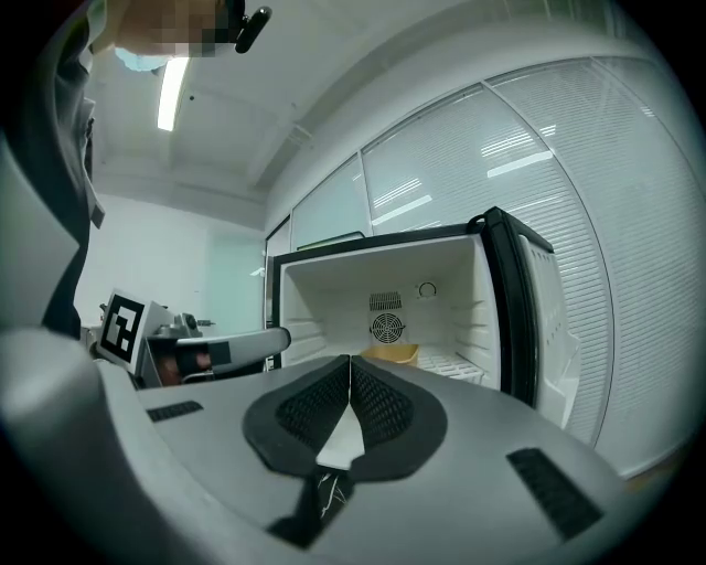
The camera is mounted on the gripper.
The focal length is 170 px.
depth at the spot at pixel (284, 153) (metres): 2.15
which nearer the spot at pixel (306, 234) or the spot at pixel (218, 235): spot at pixel (306, 234)
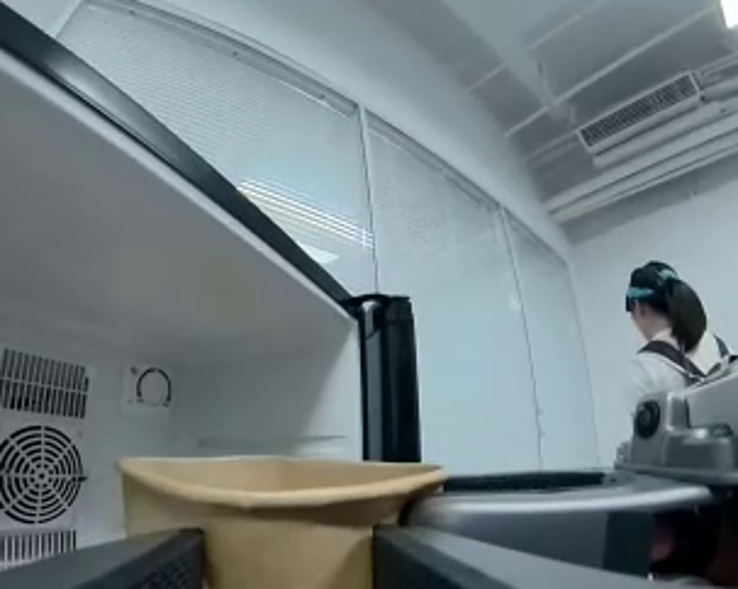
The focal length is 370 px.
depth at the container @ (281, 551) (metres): 0.08
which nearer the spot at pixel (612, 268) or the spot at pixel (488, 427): spot at pixel (488, 427)
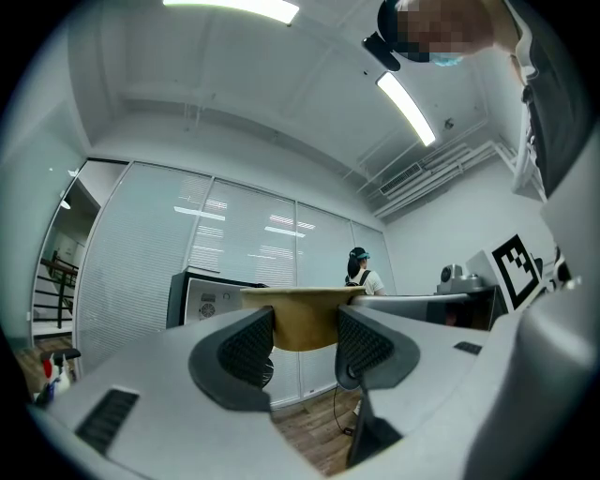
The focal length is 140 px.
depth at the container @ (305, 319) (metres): 0.09
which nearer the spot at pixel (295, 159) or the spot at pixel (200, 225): spot at pixel (200, 225)
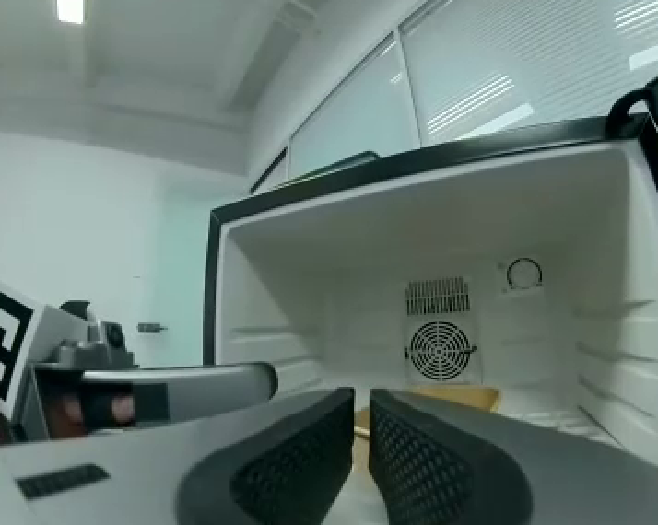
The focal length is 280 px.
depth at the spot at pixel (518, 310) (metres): 0.31
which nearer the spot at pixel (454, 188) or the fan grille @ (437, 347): spot at pixel (454, 188)
